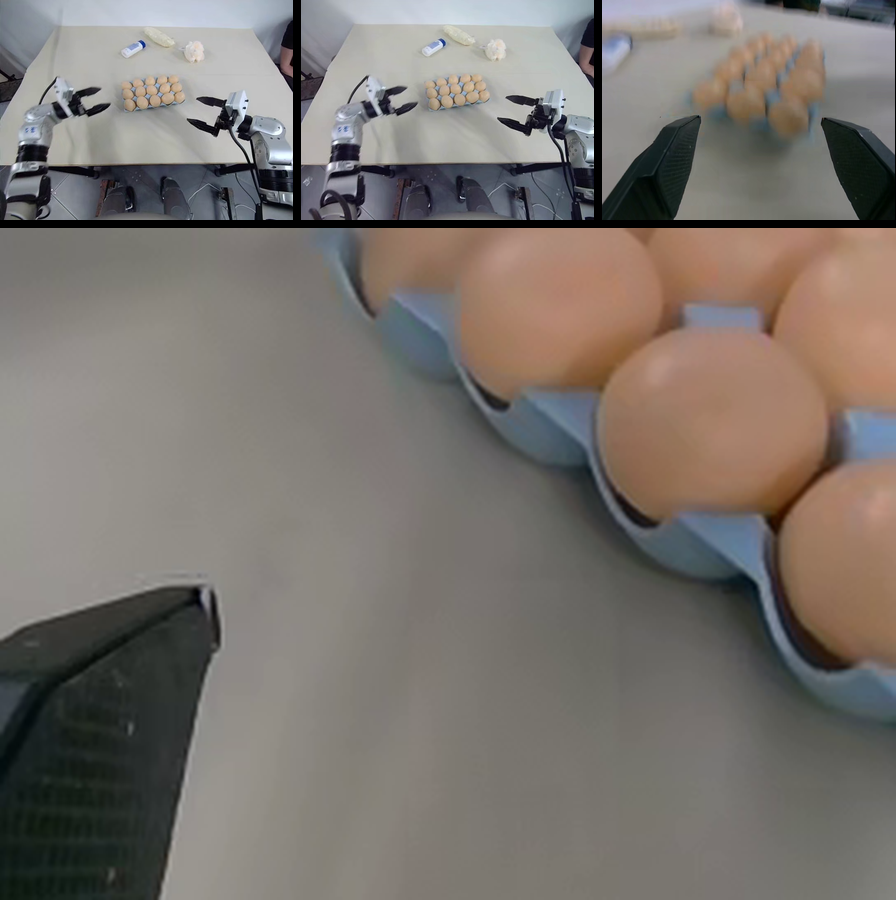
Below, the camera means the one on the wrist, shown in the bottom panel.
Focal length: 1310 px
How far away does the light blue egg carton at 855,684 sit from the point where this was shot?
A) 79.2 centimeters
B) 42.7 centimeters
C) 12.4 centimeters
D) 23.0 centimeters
D)
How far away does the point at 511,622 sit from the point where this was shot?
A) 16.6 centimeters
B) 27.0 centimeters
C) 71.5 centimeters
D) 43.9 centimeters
B)
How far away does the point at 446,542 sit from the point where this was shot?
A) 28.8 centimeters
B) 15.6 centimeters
A)
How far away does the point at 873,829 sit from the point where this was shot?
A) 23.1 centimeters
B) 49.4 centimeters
A)
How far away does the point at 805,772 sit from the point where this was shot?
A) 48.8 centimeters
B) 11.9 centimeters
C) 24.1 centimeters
C)
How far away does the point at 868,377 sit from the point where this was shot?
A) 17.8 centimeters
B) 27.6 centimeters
B)
